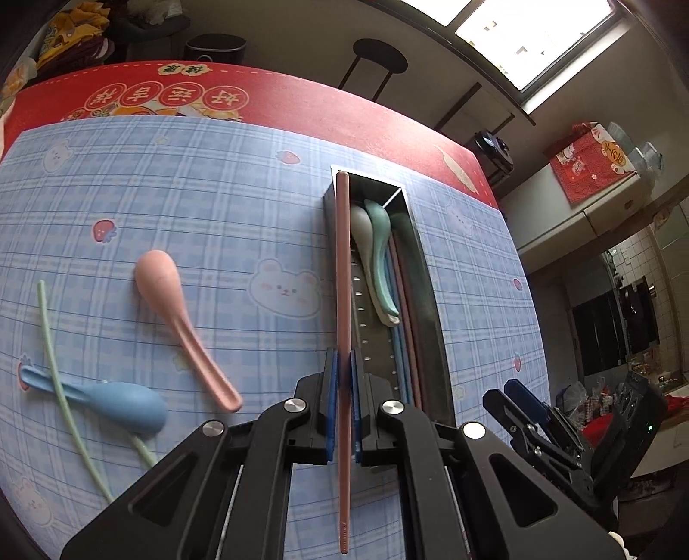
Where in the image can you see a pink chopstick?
(343,276)

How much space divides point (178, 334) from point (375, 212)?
0.739ft

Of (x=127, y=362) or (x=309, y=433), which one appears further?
(x=127, y=362)

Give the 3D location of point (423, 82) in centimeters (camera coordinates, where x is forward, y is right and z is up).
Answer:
(96.9, 39.5, 99.5)

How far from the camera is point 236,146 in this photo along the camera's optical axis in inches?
10.36

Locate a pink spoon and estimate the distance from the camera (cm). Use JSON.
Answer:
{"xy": [181, 319], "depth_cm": 16.9}

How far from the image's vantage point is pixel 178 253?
0.639 feet

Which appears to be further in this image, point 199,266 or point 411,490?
point 199,266

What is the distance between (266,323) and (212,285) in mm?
56

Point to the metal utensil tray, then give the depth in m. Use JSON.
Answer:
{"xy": [431, 302], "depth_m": 0.245}

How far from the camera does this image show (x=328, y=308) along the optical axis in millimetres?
240

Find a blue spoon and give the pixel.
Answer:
(125, 403)

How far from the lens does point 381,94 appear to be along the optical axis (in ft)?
3.410

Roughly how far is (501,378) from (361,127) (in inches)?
17.77

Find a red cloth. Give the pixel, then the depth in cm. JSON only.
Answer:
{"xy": [302, 99], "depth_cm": 35.6}

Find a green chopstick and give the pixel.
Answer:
(52, 366)

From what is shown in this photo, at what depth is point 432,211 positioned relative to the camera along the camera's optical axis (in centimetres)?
37.5

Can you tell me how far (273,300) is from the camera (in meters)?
0.220

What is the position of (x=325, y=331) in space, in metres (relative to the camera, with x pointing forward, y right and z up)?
(0.231, -0.015, -0.039)

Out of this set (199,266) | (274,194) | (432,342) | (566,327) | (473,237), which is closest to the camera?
(199,266)

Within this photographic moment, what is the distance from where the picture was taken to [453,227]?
1.267 feet

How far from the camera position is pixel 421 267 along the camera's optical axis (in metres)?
0.258

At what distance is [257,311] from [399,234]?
177mm
